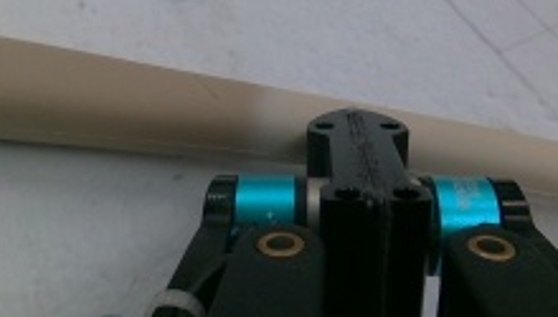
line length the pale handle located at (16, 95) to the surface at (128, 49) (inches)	1.8
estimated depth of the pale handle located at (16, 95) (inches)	3.8
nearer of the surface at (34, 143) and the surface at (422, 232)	surface at (422, 232)
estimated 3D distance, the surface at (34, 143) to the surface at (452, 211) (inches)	3.6
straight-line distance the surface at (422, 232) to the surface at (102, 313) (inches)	2.5
